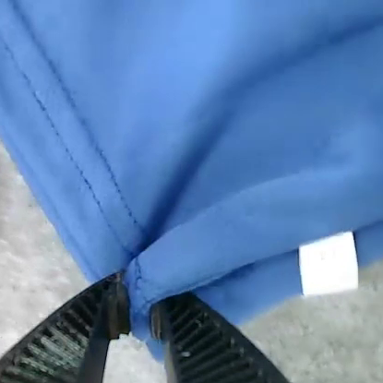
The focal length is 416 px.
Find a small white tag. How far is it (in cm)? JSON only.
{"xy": [327, 263], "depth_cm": 11.8}
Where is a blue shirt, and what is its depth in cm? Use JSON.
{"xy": [240, 138], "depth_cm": 11.2}
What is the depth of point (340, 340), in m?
0.13
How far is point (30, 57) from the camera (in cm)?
11.4
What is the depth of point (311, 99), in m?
0.11
